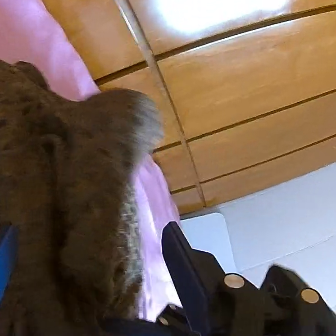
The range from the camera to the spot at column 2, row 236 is 0.09m.
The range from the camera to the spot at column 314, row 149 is 1.17m.
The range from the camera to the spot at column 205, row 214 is 1.49m.
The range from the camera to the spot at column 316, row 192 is 1.38m.
